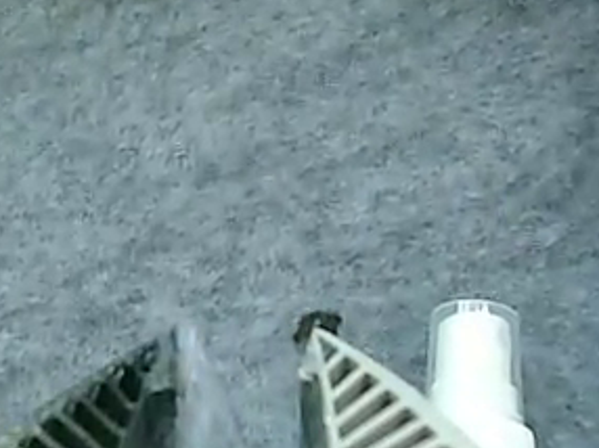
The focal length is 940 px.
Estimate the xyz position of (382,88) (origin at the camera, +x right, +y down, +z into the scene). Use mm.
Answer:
(20, -34, 239)

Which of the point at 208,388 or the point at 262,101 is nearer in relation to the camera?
the point at 208,388

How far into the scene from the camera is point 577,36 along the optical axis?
234mm

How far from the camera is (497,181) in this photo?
220 mm

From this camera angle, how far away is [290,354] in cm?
21.0

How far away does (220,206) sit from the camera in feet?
0.763

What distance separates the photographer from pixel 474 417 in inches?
7.06

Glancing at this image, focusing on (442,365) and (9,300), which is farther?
(9,300)

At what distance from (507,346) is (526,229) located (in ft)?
0.112

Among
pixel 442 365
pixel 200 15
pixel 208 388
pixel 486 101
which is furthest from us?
pixel 200 15

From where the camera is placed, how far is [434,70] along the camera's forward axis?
0.782ft

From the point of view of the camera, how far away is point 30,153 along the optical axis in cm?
25.4

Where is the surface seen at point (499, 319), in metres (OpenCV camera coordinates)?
(0.039, 0.019, 0.191)

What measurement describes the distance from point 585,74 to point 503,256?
5.1 cm

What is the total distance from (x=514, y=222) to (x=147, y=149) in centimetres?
9.4

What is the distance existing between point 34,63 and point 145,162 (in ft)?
0.179

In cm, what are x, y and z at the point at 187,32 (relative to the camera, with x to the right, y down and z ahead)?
(-3.1, -5.4, 26.2)

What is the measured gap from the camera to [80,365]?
22.0 centimetres

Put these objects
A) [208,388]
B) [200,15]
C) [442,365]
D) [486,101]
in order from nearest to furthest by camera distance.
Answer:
[442,365], [208,388], [486,101], [200,15]

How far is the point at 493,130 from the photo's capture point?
227 mm

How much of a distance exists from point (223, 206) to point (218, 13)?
0.062 m

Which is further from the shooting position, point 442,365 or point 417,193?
point 417,193

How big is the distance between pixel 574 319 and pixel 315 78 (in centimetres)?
8.9
